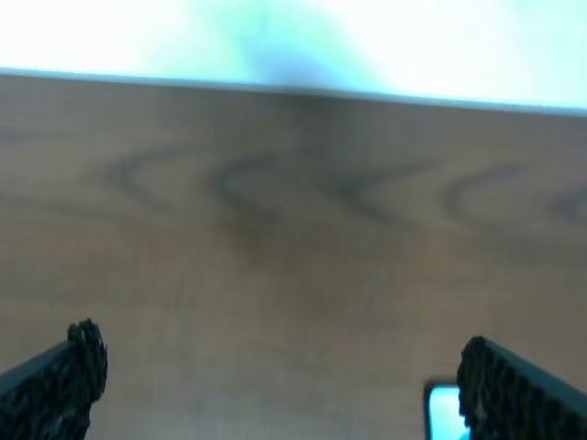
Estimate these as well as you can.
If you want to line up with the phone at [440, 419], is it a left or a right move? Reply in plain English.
To center on the phone at [440, 419], the arm must translate right.
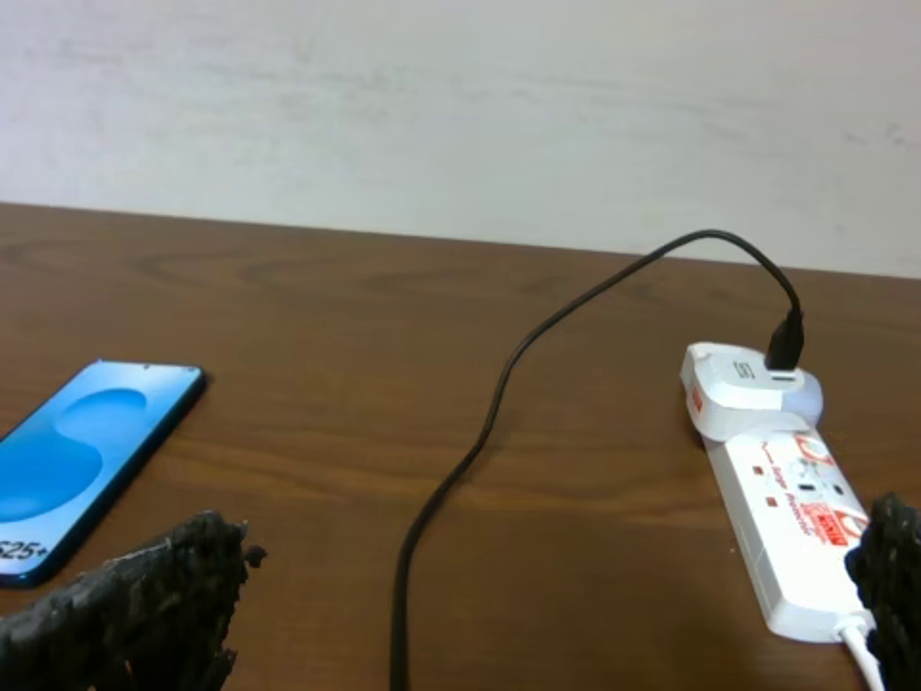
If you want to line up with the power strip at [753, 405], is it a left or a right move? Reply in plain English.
To center on the power strip at [753, 405], the arm must translate right.
